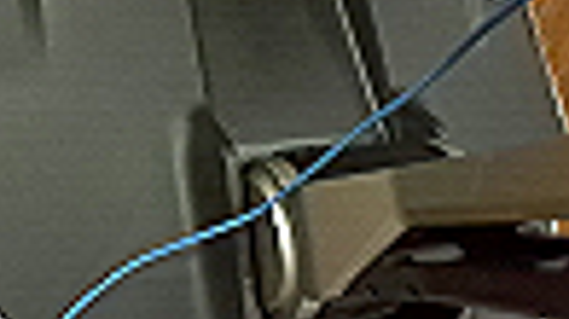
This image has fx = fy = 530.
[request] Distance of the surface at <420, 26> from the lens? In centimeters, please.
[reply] Looks like 55.6 centimeters.
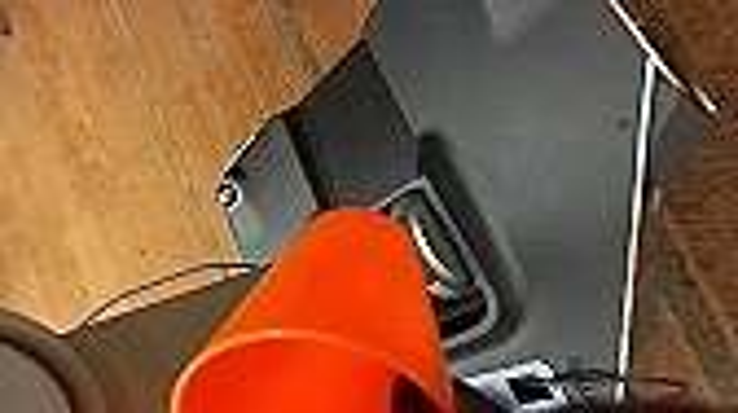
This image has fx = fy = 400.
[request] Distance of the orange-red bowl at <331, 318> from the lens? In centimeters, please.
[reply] Looks like 10.0 centimeters.
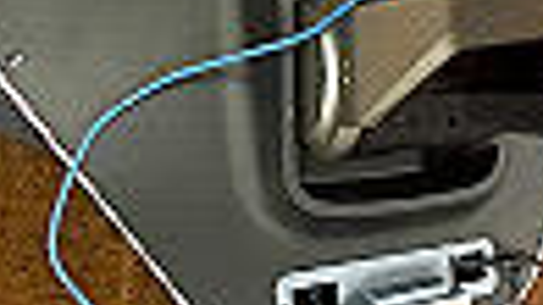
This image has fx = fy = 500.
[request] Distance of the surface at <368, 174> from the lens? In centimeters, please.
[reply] Looks like 46.0 centimeters.
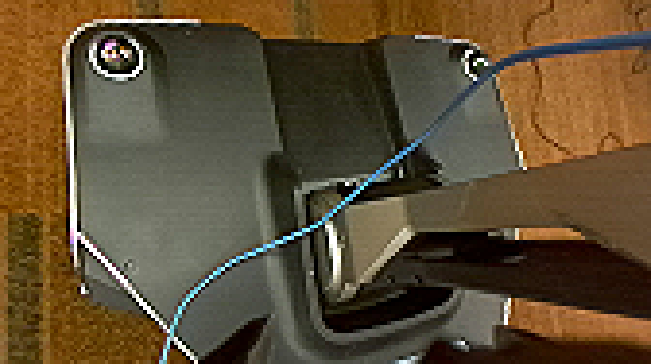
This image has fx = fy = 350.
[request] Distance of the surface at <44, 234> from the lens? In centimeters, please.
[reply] Looks like 57.2 centimeters.
